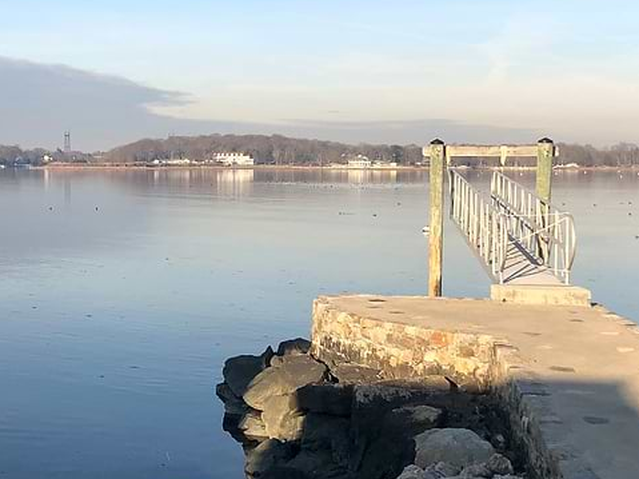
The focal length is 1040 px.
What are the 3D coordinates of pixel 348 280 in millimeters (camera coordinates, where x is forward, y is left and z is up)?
(32434, -859, -1278)

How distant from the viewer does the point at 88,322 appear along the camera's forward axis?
24.9m

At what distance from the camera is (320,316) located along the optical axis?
16444 mm

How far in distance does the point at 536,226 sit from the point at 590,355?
7.77 meters

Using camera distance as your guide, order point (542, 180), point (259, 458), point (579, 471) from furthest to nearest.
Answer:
1. point (542, 180)
2. point (259, 458)
3. point (579, 471)

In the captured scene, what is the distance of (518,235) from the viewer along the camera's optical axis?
74.3ft

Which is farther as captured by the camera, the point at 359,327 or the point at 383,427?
the point at 359,327

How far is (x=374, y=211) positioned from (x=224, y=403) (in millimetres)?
53453

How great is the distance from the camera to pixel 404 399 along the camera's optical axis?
13470mm

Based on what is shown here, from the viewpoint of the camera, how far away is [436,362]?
44.5 ft

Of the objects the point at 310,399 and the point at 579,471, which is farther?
the point at 310,399

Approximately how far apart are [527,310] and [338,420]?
351 cm

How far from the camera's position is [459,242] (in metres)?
46.6

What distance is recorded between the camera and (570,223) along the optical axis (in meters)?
17.6

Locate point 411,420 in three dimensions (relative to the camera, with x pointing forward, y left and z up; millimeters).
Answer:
(12120, -1025, -2069)

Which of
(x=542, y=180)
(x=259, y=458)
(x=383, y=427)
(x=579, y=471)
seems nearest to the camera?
(x=579, y=471)

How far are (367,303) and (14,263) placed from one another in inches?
928

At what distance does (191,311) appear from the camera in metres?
27.0

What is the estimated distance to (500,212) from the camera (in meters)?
20.7

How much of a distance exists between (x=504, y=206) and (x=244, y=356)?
20.6 feet

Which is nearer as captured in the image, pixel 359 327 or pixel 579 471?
pixel 579 471

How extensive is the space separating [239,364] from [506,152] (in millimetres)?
6542

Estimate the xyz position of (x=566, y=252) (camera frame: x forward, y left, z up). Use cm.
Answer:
(1825, -412, -22)
